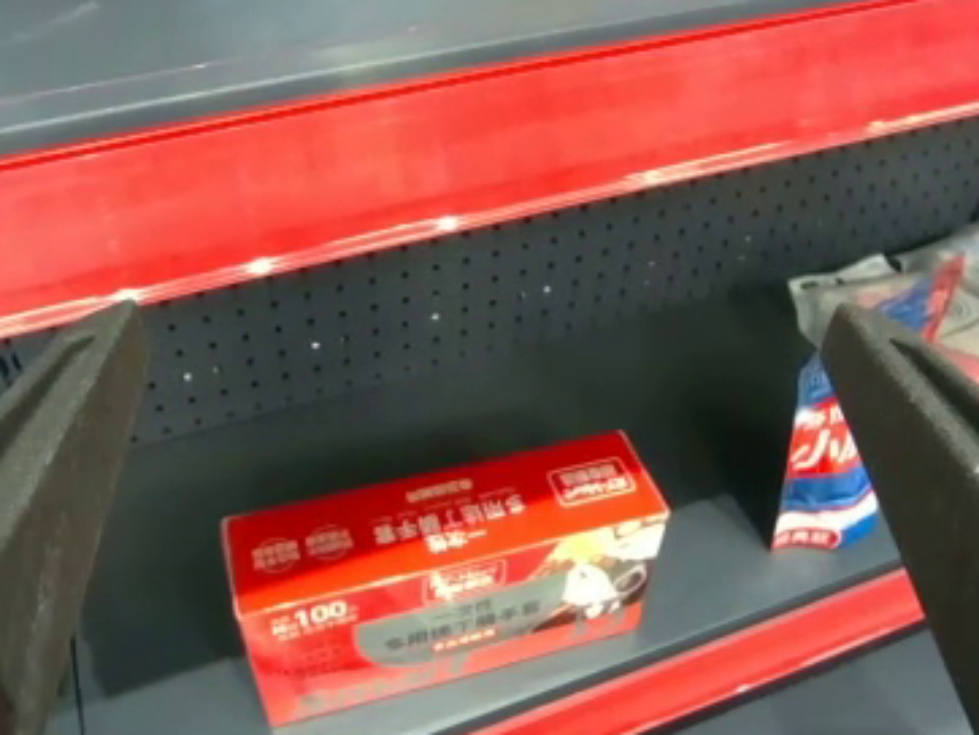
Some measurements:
The red box is at a depth of 46.4 centimetres.
